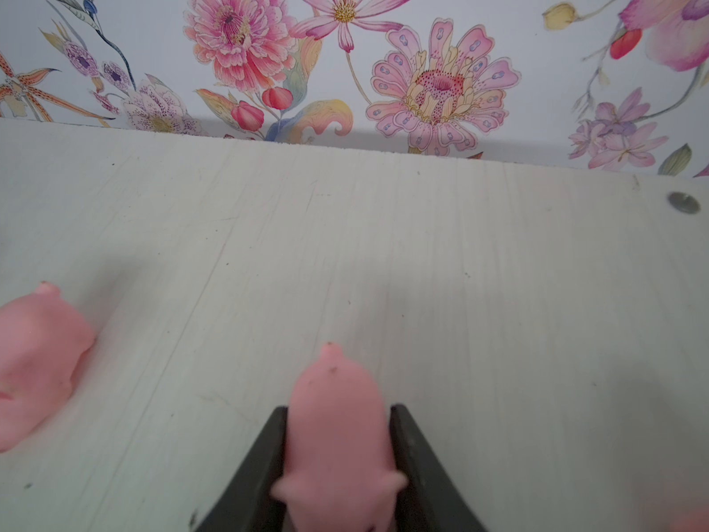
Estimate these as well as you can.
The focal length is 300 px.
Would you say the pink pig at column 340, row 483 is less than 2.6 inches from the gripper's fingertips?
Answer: Yes
